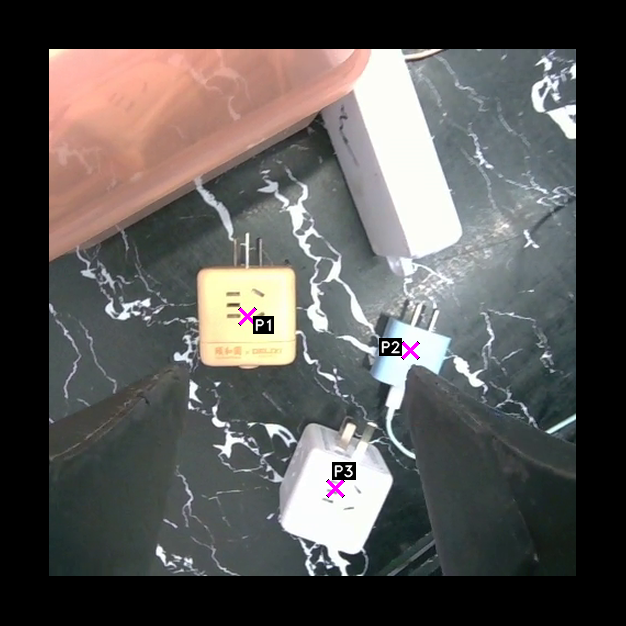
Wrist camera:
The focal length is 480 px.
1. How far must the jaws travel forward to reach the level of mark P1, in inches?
Approximately 3.7 in
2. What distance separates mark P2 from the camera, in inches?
Approximately 12.4 in
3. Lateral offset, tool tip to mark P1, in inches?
Left: 1.1 in
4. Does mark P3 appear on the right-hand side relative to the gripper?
Yes
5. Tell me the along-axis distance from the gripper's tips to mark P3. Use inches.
Approximately 0.9 in
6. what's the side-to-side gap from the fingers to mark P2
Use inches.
Right: 2.9 in
